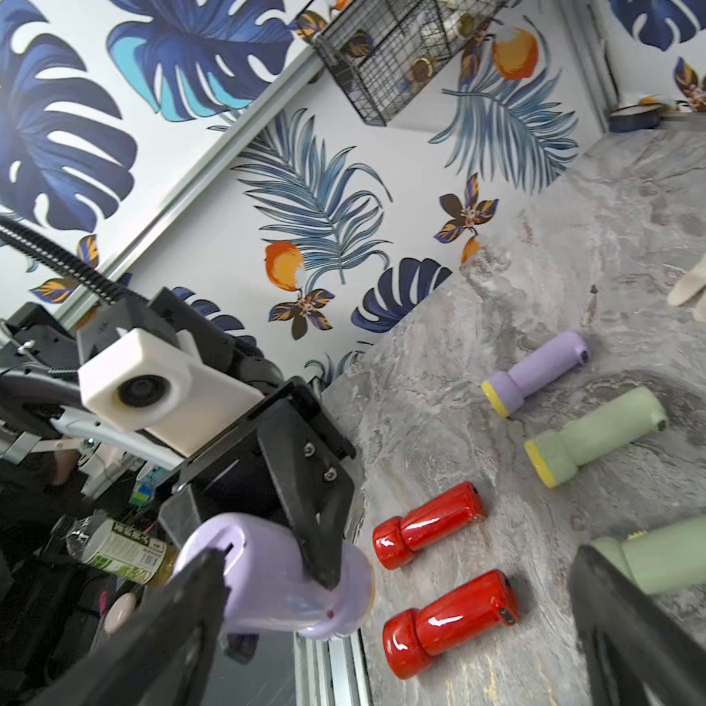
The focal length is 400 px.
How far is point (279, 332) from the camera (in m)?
0.76
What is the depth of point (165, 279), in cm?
66.8
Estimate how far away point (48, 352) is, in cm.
36.2
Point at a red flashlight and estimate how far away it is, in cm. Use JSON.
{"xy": [481, 606], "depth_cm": 33.2}
